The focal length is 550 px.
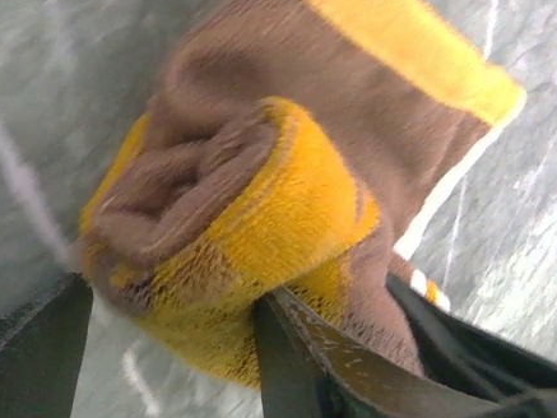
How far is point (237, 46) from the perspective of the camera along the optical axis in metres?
0.135

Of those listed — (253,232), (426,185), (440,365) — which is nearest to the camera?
(253,232)

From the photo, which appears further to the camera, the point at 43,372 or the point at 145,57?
the point at 145,57

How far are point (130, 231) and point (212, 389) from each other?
91 millimetres

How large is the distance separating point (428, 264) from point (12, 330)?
207 millimetres

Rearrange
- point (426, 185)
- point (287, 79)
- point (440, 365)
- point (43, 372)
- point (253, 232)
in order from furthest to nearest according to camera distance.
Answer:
point (426, 185), point (440, 365), point (287, 79), point (253, 232), point (43, 372)

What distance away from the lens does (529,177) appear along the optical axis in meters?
0.304

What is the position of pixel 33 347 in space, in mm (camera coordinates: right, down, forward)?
(-43, 24, 91)

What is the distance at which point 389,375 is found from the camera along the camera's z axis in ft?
0.276

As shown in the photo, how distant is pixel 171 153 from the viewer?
5.21 inches

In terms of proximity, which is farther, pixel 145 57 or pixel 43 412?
pixel 145 57

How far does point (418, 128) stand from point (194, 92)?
77 mm

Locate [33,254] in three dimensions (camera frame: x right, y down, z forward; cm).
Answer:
(-6.3, 1.2, 13.4)

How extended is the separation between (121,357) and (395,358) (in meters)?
0.080

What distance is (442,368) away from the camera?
0.555 ft

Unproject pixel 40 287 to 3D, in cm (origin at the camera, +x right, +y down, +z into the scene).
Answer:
(-6.3, 2.1, 13.8)

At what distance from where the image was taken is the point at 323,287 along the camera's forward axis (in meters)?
0.150

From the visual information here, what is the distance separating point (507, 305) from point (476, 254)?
0.204 ft

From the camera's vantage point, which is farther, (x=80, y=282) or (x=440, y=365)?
(x=440, y=365)

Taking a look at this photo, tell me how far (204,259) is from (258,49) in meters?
0.054

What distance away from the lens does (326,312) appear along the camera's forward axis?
5.99 inches

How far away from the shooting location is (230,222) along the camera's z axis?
122 mm

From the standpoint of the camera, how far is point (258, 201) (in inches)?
4.81
